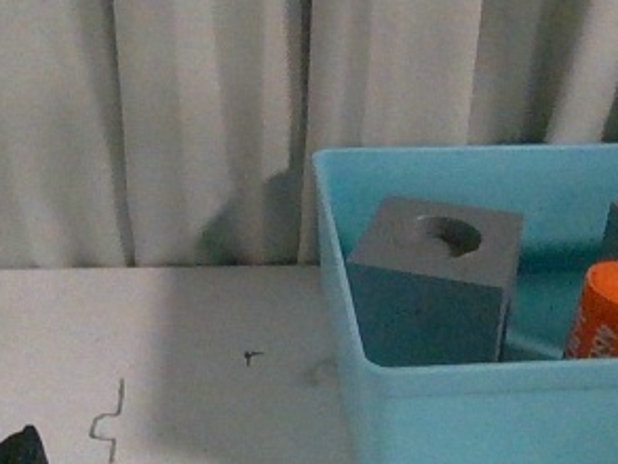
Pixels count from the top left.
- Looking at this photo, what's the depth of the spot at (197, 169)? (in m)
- Around 0.575 meters.
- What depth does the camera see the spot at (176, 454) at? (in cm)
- Around 45.5 centimeters.
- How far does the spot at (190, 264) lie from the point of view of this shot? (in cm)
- Around 62.4 centimeters.
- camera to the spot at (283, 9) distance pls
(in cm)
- Around 52.1 centimeters.
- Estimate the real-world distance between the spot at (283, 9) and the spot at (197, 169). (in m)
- Around 0.124 meters.
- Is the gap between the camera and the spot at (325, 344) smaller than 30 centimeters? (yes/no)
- No.
